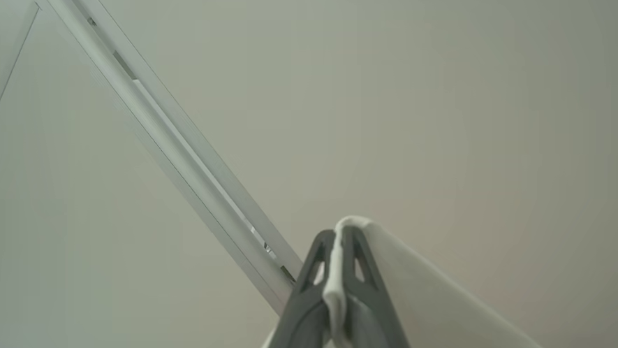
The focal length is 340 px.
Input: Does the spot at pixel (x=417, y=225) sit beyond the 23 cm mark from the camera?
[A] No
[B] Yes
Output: [B] Yes
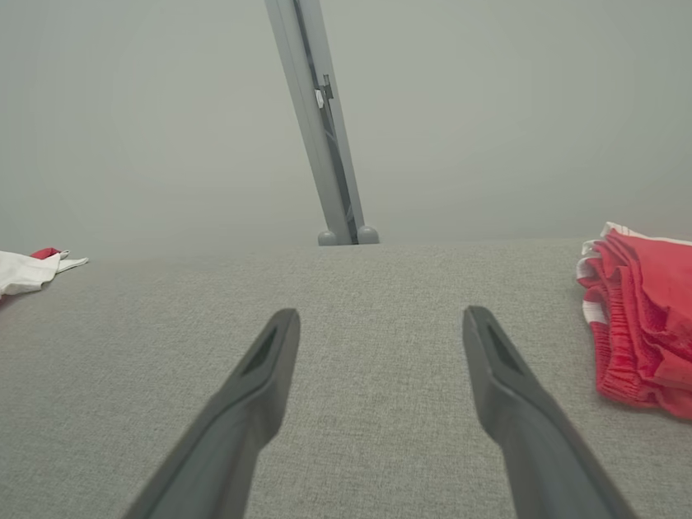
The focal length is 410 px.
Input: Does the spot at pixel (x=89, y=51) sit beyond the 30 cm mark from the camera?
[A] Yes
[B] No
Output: [A] Yes
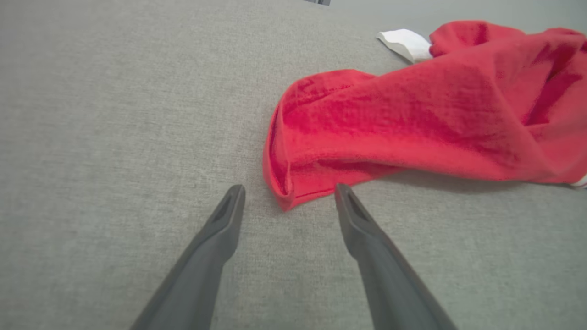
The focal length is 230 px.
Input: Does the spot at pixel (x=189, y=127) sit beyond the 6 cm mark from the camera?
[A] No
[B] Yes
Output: [B] Yes
